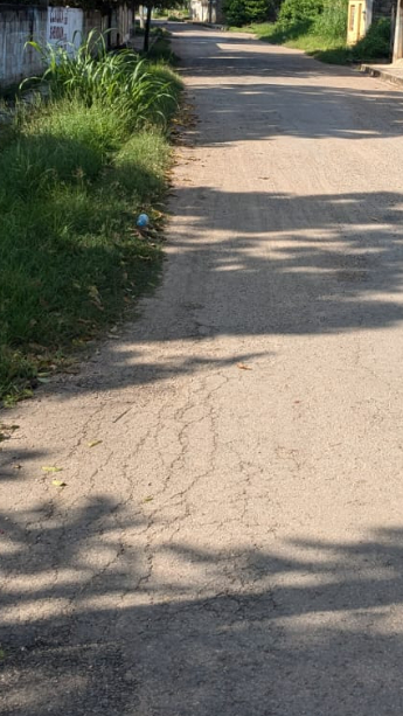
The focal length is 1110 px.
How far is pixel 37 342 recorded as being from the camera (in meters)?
5.91

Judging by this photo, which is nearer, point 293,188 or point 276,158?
point 293,188

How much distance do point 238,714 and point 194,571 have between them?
752 millimetres

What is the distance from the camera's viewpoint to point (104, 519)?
4122mm

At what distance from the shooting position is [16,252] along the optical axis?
666 centimetres

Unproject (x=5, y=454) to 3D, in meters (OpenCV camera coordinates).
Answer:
(-0.80, 0.39, 4.66)

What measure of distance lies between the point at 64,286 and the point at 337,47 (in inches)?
1709

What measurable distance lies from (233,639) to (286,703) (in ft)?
1.08

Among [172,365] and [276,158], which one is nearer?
[172,365]

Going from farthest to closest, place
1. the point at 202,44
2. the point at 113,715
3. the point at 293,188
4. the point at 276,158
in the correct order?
1. the point at 202,44
2. the point at 276,158
3. the point at 293,188
4. the point at 113,715

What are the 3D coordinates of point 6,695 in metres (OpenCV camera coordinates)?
(-0.52, 0.90, 3.09)

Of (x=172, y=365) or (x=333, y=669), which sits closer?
(x=333, y=669)

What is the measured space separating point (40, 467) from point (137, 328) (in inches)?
79.1

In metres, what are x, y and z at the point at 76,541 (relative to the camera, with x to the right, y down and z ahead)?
(-0.43, 0.63, 3.95)

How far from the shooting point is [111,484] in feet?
14.6

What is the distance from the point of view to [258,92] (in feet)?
77.8

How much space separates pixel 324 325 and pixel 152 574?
310 centimetres

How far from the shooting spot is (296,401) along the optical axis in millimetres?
5391

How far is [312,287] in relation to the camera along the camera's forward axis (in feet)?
24.3

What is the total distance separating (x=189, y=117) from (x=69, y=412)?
1327 centimetres

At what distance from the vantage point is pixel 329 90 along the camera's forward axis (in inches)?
988

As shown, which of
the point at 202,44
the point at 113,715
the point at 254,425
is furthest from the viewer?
the point at 202,44

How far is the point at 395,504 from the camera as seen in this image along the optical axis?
14.3ft
